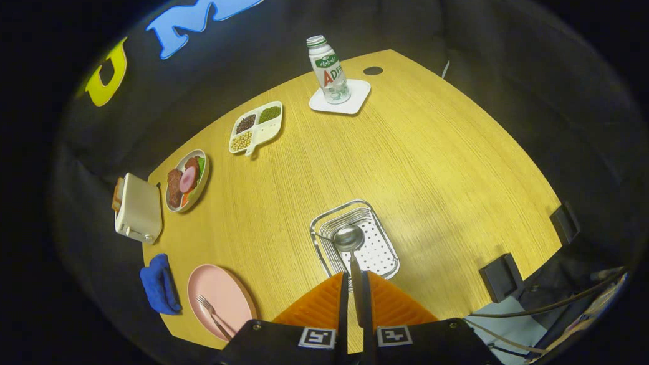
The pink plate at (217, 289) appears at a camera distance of 317 mm.
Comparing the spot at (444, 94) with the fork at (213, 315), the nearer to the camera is the fork at (213, 315).
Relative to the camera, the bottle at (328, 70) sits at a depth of 395 mm.
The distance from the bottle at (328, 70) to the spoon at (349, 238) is 399 mm.
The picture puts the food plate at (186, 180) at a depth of 501 mm.
